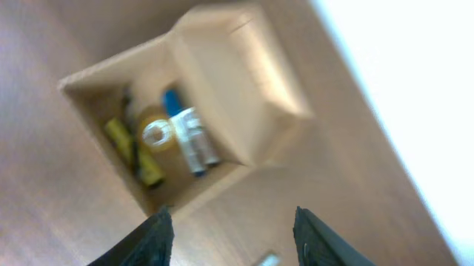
Is the yellow highlighter to the gripper's left or to its right? Use a full sentence.
The lateral correction needed for the yellow highlighter is to the left.
Guess how far the yellow highlighter is from the lens. A rough figure will do. Use a full sentence.
The yellow highlighter appears at a camera distance of 356 millimeters.
110 millimeters forward along the gripper axis — would that still leave it short of the tape roll?
Yes.
Could you work out how far sideways the hand needs to shift to line up with the tape roll? A rough figure will do. Use a full sentence.
The off-center distance of the tape roll from the gripper centerline is 124 millimeters to the left.
